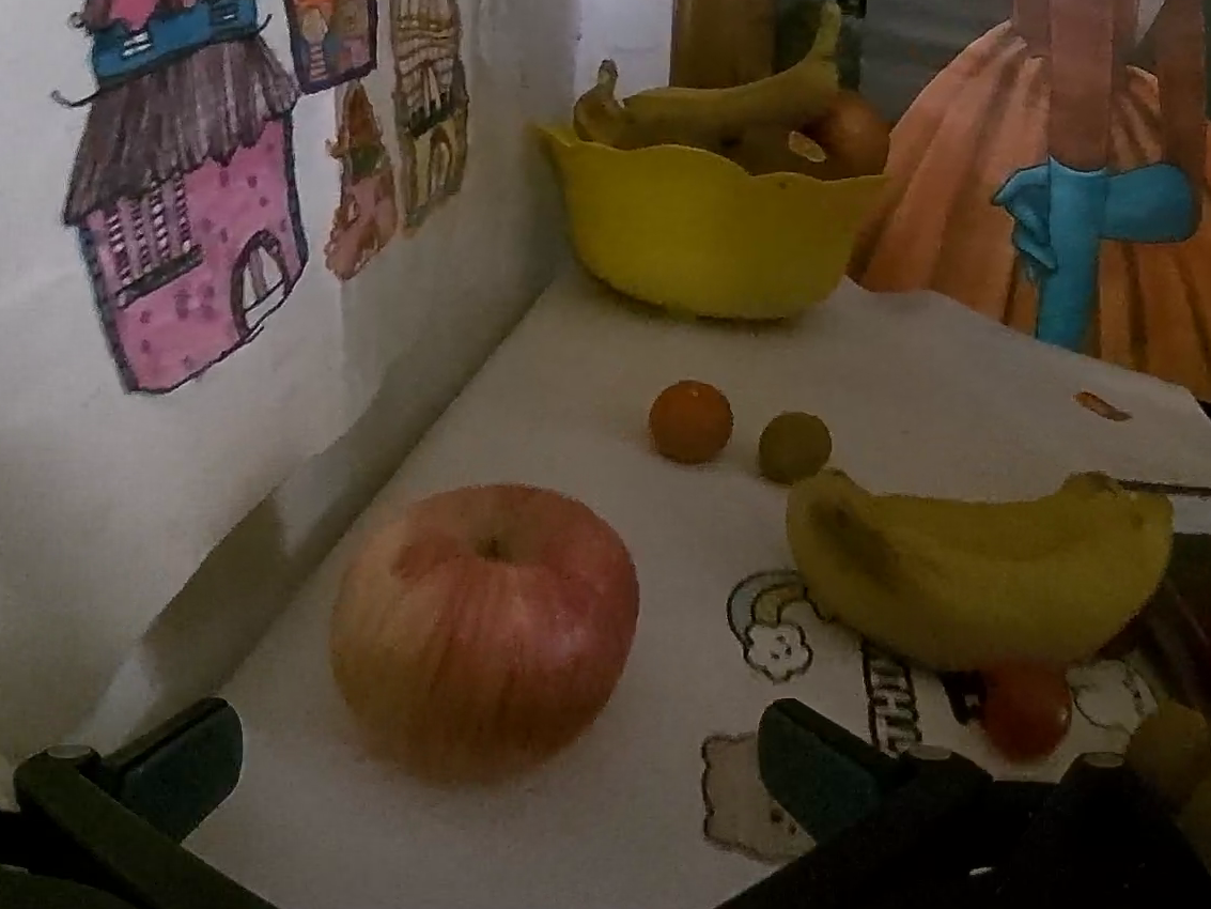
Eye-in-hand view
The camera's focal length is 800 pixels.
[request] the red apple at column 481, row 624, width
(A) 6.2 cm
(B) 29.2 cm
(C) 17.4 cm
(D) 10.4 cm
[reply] A
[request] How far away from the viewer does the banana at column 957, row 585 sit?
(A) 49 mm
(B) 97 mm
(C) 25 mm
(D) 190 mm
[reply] D
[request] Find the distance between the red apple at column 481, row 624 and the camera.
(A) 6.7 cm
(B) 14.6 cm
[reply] B
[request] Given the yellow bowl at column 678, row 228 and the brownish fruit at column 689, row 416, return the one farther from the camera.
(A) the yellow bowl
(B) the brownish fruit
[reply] A
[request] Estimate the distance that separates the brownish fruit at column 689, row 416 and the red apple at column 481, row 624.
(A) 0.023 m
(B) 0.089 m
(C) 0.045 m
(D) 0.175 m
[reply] D
